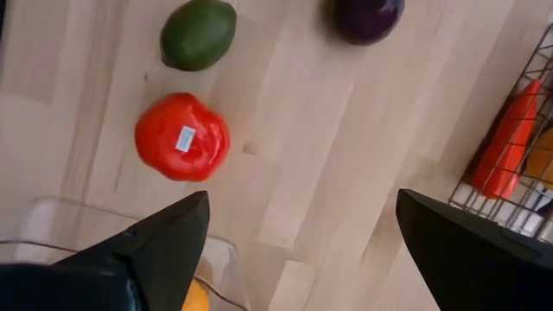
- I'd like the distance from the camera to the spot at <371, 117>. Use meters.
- That's 0.313 m.
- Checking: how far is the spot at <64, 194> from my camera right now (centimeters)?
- Roughly 28.3 cm from the viewpoint.
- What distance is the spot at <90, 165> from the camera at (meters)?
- It's about 0.280 m away.
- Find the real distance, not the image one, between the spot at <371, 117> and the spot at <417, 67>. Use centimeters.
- About 7.4 cm.
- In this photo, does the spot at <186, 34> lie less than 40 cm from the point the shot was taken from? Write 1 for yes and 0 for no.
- 1
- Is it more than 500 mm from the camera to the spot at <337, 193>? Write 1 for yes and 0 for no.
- 0
